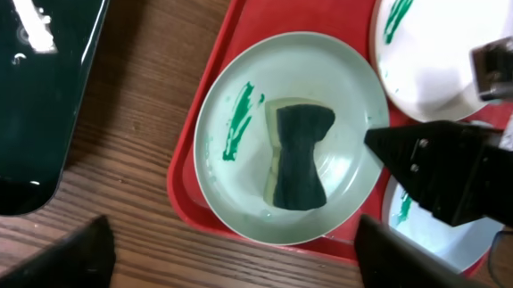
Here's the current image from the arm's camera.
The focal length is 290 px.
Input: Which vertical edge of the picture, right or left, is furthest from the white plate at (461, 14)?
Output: left
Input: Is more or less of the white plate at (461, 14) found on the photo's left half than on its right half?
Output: less
